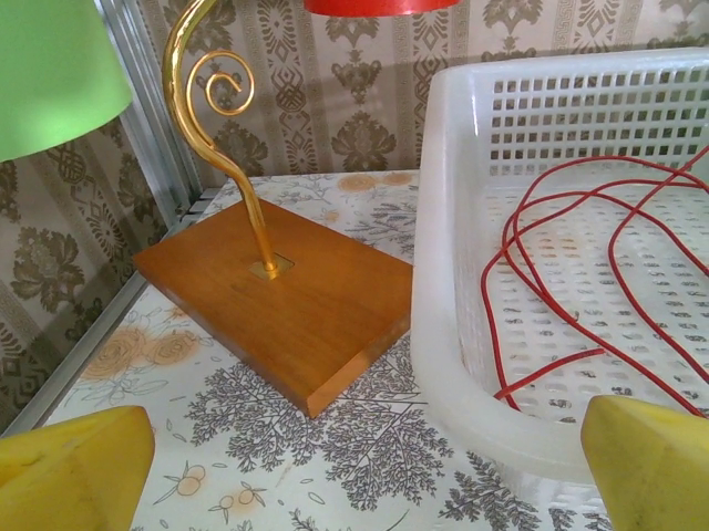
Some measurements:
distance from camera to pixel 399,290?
Approximately 0.276 meters.
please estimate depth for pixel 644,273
Approximately 0.280 meters.
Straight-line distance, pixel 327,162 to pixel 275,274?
Roughly 0.216 meters in a straight line.
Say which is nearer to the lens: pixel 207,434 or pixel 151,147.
It's pixel 207,434.
